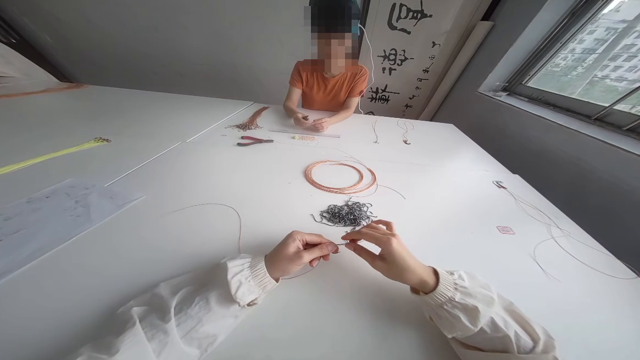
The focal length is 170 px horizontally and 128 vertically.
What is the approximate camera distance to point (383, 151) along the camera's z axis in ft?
2.176

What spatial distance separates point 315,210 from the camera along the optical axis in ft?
1.402

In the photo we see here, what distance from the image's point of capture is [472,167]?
2.007 ft

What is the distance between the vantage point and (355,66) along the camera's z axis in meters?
0.782

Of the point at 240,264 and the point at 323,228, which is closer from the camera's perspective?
the point at 240,264

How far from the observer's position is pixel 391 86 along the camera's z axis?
1504 mm

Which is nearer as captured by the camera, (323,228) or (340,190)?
(323,228)

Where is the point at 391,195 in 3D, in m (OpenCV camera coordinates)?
(0.203, 0.056, 0.471)

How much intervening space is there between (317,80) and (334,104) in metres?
0.164

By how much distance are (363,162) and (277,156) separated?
0.973 ft

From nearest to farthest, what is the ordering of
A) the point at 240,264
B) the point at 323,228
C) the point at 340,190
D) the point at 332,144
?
the point at 240,264
the point at 323,228
the point at 340,190
the point at 332,144

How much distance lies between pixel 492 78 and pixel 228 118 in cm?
157.0

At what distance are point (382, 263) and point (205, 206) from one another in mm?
406

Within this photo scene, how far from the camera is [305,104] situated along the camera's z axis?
1004mm

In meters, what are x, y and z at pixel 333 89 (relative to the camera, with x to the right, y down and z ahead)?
(0.071, -0.603, 0.859)

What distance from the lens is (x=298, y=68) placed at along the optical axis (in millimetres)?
809

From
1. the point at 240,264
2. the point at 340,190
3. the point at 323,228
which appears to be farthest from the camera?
the point at 340,190

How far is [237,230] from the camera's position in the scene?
0.384 m

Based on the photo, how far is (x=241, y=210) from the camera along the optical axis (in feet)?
1.391

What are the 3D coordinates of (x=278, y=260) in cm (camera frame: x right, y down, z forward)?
(-5.9, 15.5, 26.2)

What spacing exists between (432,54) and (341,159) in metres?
1.502

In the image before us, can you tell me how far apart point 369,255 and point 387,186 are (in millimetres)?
297

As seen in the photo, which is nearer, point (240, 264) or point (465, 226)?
point (240, 264)
